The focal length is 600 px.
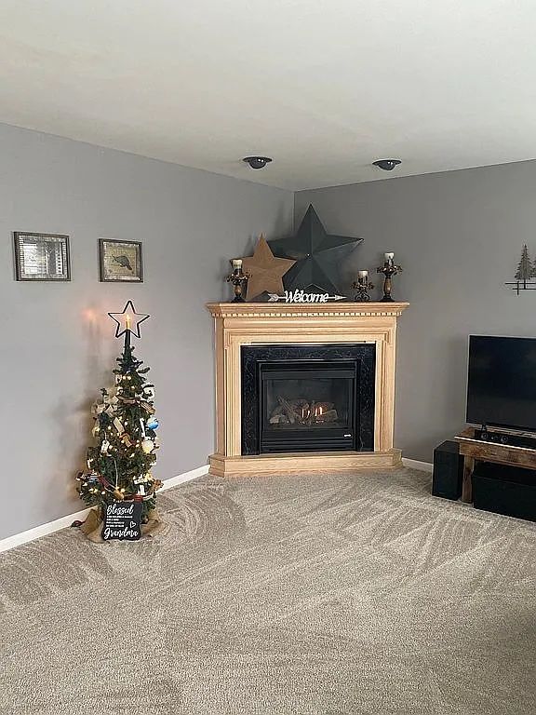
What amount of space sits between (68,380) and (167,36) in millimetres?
2358

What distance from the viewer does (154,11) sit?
6.59ft

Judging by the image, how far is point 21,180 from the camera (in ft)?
11.7

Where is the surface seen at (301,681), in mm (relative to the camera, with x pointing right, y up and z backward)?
(134, -1314, -2438)

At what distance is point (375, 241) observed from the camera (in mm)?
5238

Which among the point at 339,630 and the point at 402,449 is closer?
the point at 339,630

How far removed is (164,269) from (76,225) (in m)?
0.82

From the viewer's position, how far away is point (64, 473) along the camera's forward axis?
3945 millimetres

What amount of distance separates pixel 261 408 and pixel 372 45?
3.30 m

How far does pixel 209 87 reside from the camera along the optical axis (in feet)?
9.06

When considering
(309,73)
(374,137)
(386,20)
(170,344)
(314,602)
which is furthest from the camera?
(170,344)

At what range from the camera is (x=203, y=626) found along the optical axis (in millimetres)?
2824

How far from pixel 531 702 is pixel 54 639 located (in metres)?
2.03

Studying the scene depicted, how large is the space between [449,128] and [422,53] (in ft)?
4.00

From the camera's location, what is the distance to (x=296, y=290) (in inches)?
201

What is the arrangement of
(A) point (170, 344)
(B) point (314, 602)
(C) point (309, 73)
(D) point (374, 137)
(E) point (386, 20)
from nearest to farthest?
(E) point (386, 20) → (C) point (309, 73) → (B) point (314, 602) → (D) point (374, 137) → (A) point (170, 344)

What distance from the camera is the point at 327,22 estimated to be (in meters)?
2.08

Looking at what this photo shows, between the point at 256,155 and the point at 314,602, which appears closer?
the point at 314,602

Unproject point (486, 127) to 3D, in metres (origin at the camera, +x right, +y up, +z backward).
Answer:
(1.26, 1.33, -3.46)

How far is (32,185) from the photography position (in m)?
3.61

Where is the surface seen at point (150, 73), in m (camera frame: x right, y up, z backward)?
(-0.50, 1.22, -2.58)

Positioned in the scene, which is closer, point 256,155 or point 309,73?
point 309,73

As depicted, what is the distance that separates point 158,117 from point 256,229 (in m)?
2.13
